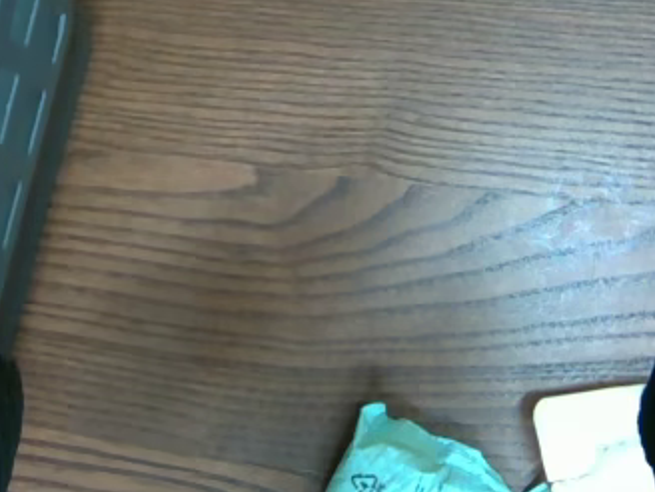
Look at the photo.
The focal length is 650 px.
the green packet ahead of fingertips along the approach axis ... 8.8cm
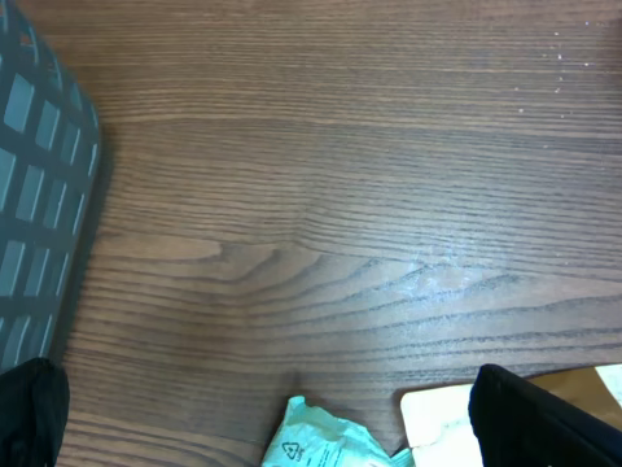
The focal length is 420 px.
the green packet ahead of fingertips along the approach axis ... 8.8cm
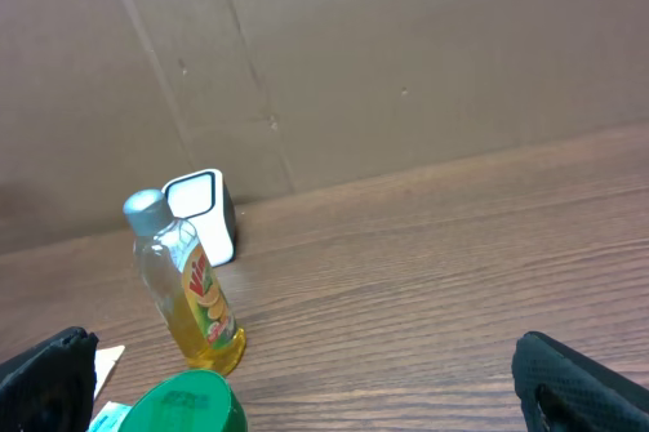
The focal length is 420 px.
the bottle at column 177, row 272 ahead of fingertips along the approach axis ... 19.1cm
